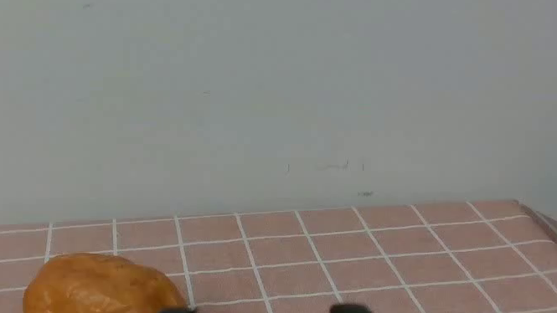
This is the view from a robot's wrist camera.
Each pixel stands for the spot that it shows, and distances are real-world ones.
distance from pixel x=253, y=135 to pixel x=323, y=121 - 5.6cm
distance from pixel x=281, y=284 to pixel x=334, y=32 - 19.0cm
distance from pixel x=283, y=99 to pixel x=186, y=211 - 12.1cm
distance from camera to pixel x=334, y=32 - 56.4cm
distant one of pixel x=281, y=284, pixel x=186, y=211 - pixel x=186, y=211
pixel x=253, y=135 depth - 59.1cm
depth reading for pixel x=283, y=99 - 58.1cm
